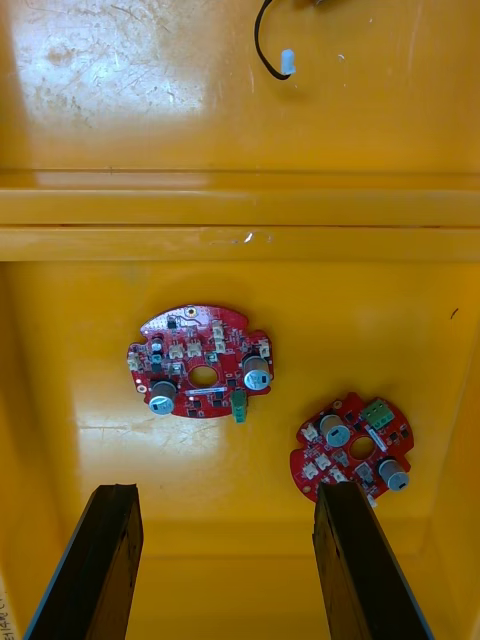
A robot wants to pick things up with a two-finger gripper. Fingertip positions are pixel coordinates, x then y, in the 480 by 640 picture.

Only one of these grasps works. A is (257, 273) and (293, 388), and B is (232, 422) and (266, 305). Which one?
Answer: B

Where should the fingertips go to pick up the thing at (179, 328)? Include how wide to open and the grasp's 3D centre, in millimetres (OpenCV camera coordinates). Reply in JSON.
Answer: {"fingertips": [[230, 294], [248, 417]], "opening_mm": 90, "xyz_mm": [6, 32, 254]}

